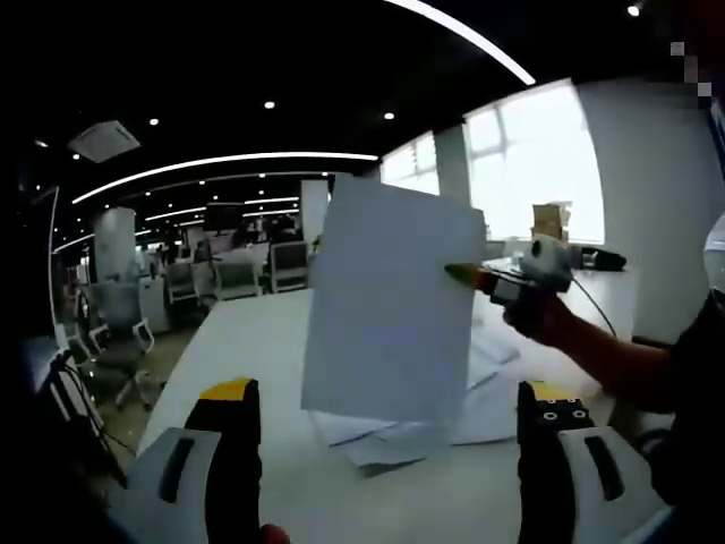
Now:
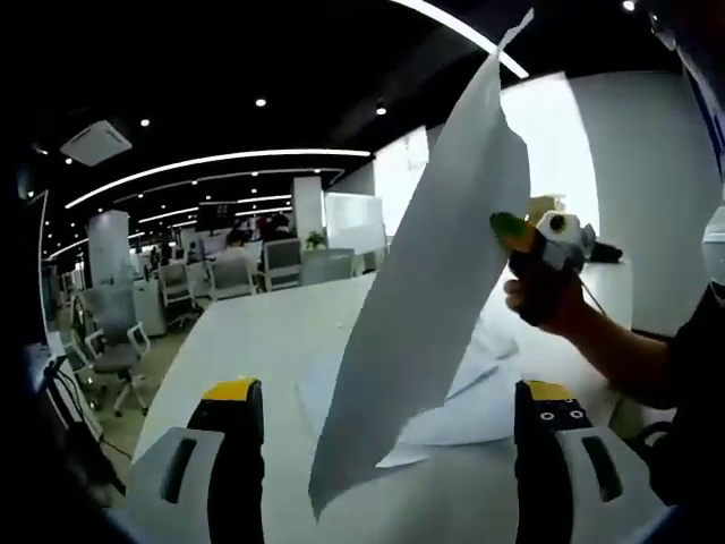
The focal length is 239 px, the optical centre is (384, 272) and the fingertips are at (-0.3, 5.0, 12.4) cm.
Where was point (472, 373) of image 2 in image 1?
[475, 377]
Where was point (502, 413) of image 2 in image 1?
[505, 413]
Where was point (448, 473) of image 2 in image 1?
[449, 470]
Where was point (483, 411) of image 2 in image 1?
[485, 412]
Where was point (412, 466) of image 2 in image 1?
[414, 464]
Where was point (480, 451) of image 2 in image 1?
[482, 450]
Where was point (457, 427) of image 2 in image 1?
[460, 427]
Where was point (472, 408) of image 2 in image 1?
[475, 409]
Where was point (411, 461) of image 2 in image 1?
[413, 459]
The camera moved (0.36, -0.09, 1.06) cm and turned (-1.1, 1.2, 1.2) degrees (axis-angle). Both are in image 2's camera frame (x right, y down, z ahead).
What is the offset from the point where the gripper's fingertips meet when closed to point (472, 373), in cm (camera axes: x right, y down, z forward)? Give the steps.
Match in image 1: (475, 377)
Lens distortion: too large to triangulate
Depth ≈ 32.8 cm
Right of the camera ≈ 13.7 cm
Down from the camera ≈ 15.6 cm
From the fingertips = (right, down, depth) - fingertips = (13.7, 15.6, 32.8) - (-0.3, 5.0, 12.4) = (14.0, 10.6, 20.4) cm
Would the fingertips close on that exact spot? no
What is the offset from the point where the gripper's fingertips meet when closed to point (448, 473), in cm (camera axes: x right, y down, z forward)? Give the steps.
Match in image 1: (449, 470)
Lens distortion: too large to triangulate
Depth ≈ 16.7 cm
Right of the camera ≈ 6.3 cm
Down from the camera ≈ 19.8 cm
From the fingertips = (right, down, depth) - fingertips = (6.3, 19.8, 16.7) - (-0.3, 5.0, 12.4) = (6.6, 14.8, 4.3) cm
Would the fingertips close on that exact spot? no
